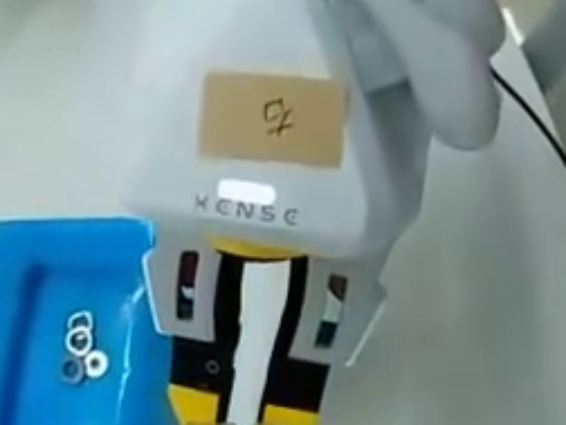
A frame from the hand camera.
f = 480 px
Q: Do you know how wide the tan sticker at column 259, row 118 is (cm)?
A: about 1.5 centimetres
